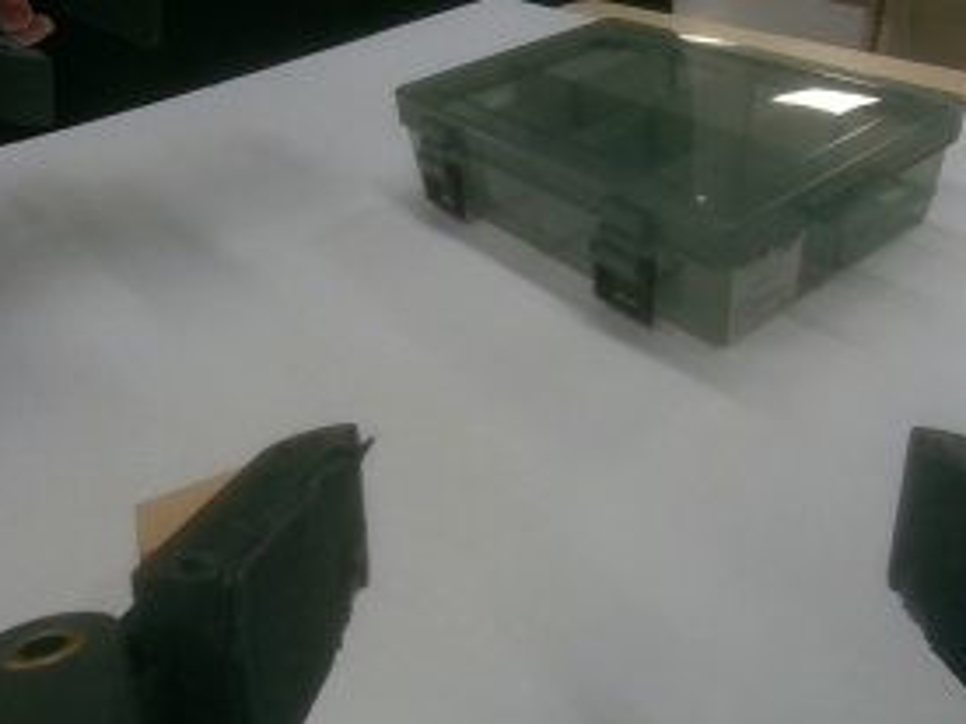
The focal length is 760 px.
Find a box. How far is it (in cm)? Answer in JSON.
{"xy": [705, 166], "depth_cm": 26.9}
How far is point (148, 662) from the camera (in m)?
0.065
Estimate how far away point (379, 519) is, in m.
0.213
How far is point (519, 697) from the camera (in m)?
0.171
